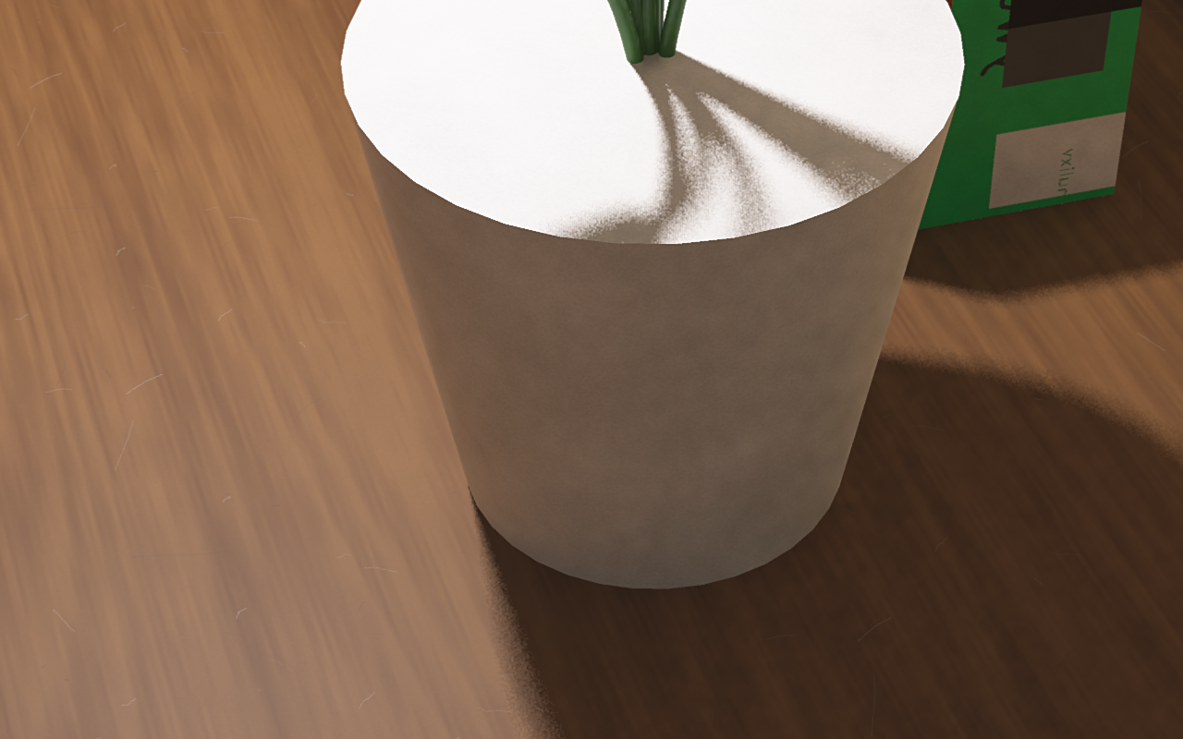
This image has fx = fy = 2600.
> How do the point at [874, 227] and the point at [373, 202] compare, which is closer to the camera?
the point at [874, 227]
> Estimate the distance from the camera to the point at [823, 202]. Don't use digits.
fifty-six centimetres
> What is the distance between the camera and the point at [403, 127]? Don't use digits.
fifty-eight centimetres
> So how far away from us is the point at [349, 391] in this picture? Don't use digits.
seventy centimetres
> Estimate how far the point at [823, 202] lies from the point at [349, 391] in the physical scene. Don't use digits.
nineteen centimetres
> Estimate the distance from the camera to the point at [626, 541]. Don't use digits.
sixty-three centimetres
